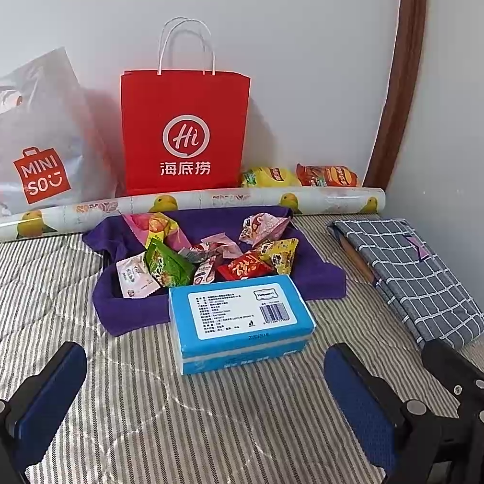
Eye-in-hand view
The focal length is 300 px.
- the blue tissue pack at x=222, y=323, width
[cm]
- about 10.0 cm
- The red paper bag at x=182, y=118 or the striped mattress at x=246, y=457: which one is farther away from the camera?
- the red paper bag
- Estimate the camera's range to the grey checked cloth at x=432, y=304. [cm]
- about 40.1 cm
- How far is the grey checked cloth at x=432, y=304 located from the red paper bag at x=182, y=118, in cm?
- about 55.4 cm
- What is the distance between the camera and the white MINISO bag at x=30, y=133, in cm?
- about 38.9 cm
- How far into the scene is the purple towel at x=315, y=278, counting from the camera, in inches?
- about 16.3 in
